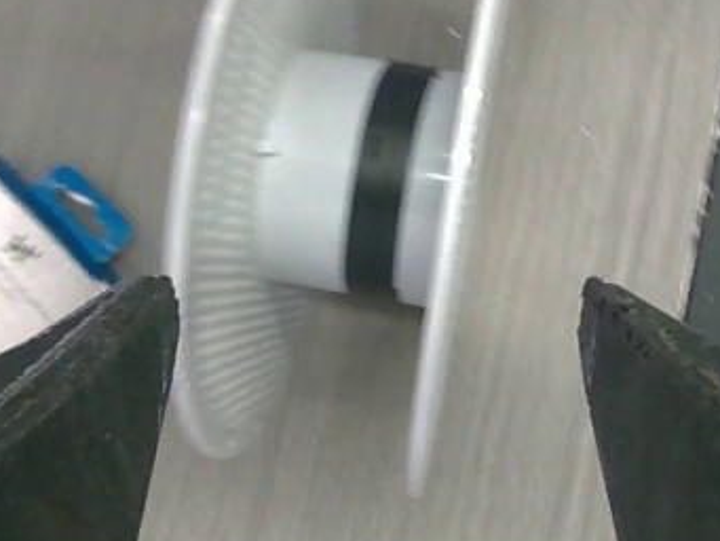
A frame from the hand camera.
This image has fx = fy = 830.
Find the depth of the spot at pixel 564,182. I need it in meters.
Somewhere near 0.375 m.
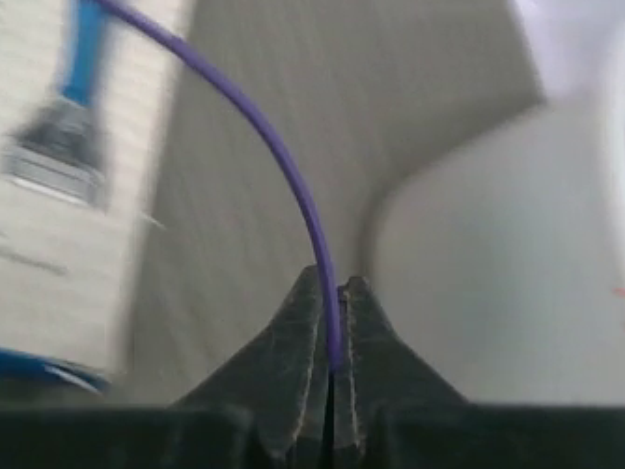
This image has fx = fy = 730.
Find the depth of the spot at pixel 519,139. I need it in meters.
Somewhere near 0.273 m.
